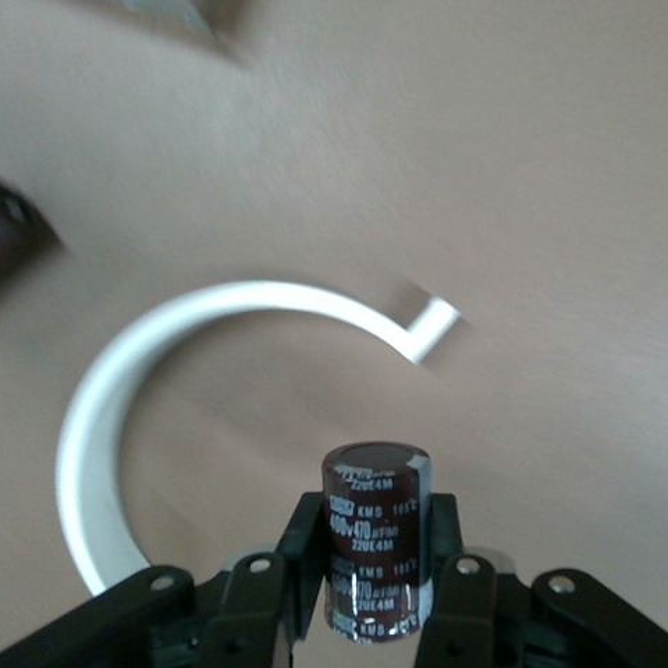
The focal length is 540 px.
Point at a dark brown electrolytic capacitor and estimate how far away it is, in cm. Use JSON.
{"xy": [373, 535], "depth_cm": 13.4}
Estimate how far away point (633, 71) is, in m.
0.208
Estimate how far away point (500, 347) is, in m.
0.221
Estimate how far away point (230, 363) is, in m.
0.223
